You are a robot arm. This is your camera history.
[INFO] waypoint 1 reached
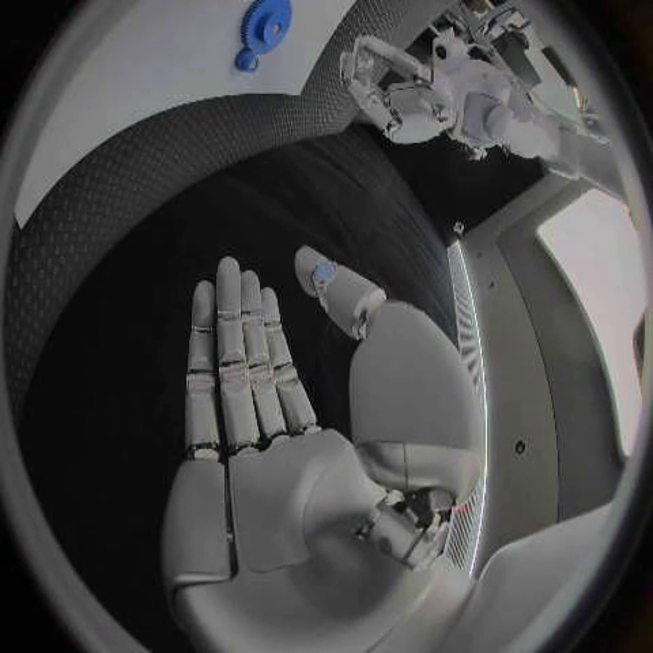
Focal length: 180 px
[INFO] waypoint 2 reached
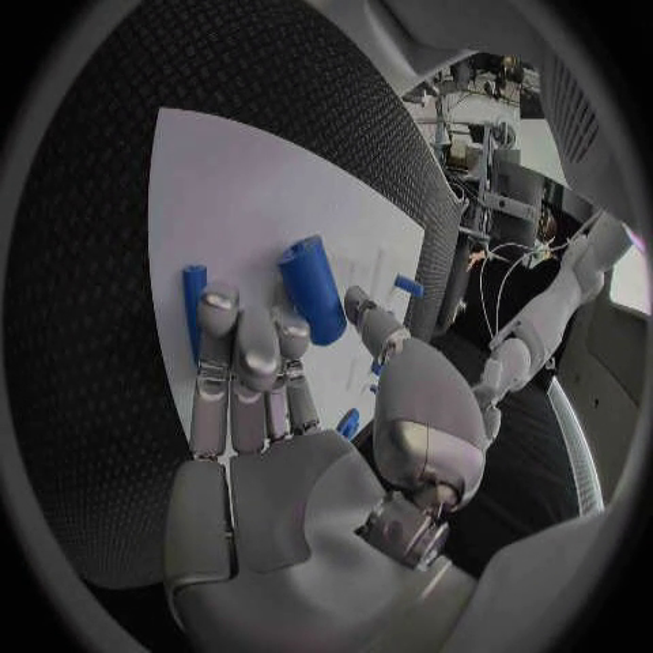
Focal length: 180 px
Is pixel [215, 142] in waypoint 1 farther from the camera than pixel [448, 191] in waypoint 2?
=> No
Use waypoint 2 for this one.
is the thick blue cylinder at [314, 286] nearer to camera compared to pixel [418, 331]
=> Yes
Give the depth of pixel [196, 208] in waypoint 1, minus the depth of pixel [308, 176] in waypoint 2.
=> 6.1 centimeters
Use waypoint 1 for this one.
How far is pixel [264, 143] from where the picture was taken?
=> 25.9 centimeters
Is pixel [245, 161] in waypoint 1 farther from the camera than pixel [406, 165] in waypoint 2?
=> Yes
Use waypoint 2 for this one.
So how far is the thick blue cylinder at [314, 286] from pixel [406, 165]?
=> 22.2 centimeters
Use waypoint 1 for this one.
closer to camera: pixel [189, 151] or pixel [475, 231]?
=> Pixel [189, 151]
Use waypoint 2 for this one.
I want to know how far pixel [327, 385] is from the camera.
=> 23.5 centimeters
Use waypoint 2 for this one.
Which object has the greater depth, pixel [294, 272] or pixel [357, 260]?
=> Pixel [357, 260]
